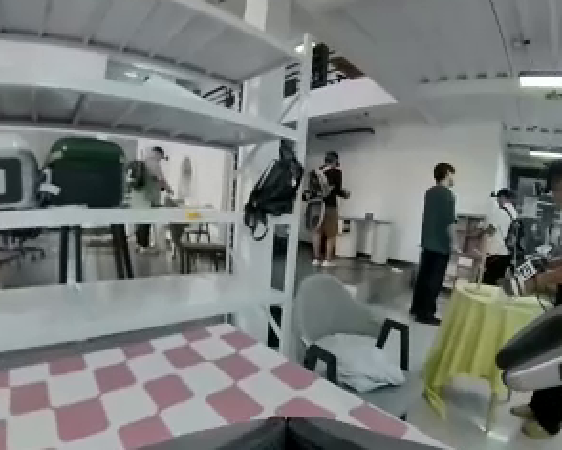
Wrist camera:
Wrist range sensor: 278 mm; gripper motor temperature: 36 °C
### The tablecloth located at <52, 403> is how far from the camera? Report lengths in centimetres. Leave out the unit.
31

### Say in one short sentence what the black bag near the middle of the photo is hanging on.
The black bag is hanging on the side of the white metal shelving unit.

### Say whether the surface at <266, 322> is located less than 130 centimetres from the camera that shot this.
No.

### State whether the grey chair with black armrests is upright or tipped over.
Standing upright

### Can you estimate how far the surface at <266, 322> is from the tablecloth located at <52, 403>? Report lengths in centimetres. Leave out the unit.
179

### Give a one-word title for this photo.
Workshop

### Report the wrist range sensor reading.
278 mm

